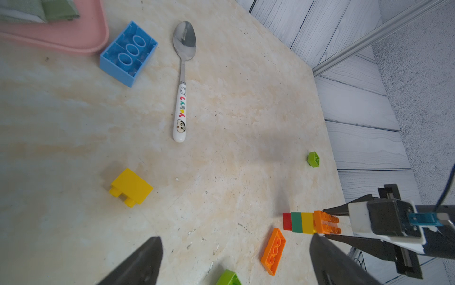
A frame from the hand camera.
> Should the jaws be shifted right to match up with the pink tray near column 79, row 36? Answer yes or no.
no
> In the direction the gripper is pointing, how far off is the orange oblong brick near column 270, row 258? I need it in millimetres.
100 millimetres
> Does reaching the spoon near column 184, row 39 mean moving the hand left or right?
left
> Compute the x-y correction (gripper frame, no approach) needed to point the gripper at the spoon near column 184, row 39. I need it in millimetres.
75 millimetres left, 121 millimetres up
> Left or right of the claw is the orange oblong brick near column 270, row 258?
right
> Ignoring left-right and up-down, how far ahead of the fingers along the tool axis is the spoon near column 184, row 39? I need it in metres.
0.227 metres
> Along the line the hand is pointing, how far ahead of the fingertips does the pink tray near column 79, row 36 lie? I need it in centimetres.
13.3 centimetres
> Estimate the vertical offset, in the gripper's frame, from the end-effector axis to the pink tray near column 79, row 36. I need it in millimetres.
113 millimetres up
